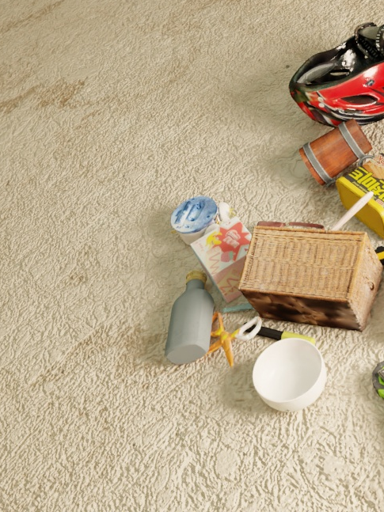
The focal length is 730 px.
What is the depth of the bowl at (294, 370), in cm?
104.0
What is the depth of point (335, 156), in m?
1.256
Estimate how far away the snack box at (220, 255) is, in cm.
121.1
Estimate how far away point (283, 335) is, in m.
1.111
